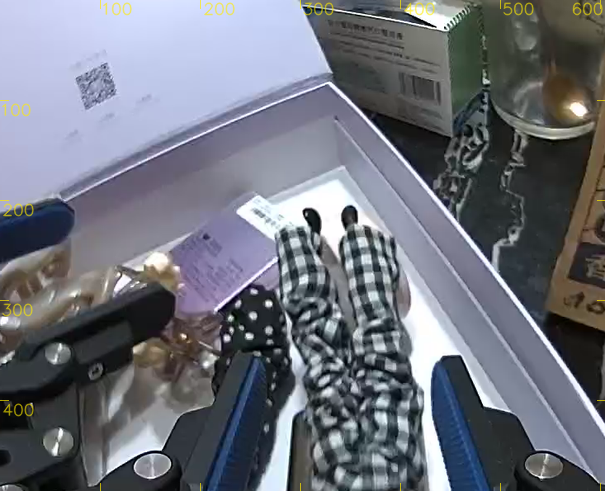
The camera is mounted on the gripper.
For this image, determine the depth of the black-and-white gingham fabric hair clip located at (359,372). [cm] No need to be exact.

14

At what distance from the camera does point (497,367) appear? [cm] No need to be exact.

17

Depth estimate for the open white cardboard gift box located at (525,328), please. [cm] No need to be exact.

14

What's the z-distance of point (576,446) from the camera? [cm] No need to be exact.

13

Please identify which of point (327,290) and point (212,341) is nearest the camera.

point (327,290)

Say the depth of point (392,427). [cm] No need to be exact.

12

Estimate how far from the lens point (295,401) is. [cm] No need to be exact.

20

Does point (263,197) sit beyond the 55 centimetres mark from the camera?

no

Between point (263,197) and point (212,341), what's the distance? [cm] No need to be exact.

10

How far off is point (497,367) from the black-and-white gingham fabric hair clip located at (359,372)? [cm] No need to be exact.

6

